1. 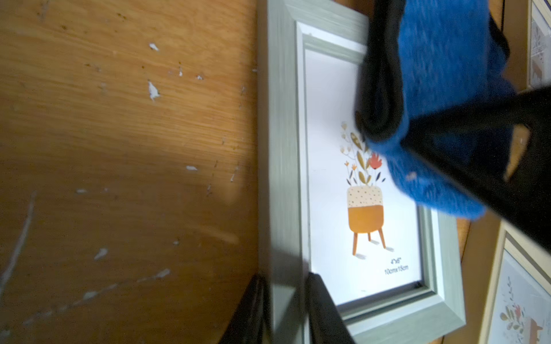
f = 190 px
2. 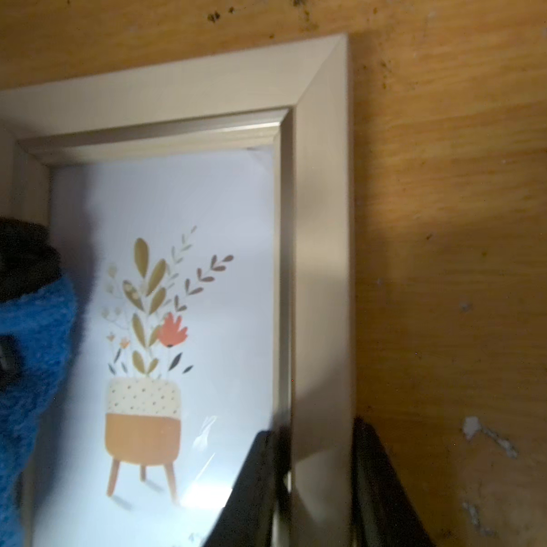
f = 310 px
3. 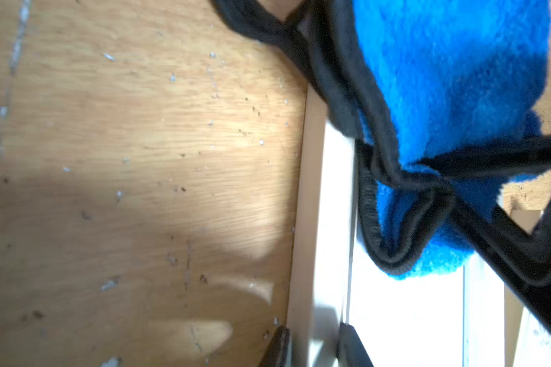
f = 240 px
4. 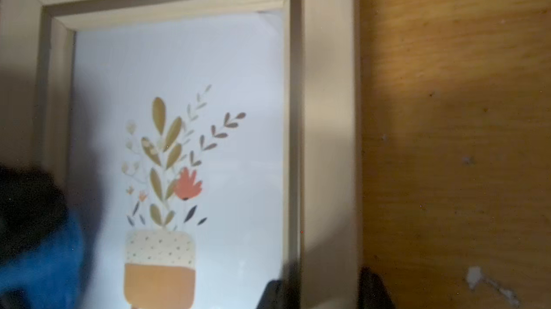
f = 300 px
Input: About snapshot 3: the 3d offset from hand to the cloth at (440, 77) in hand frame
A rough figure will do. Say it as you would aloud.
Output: Right five centimetres, up nine centimetres, forward four centimetres.
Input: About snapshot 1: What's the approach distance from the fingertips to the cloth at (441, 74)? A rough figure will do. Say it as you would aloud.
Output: Six centimetres.
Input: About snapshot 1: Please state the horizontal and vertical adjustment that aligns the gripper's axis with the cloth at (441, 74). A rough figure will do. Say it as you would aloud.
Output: Right nine centimetres, up nine centimetres.
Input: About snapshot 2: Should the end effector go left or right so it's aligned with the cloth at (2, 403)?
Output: Left.
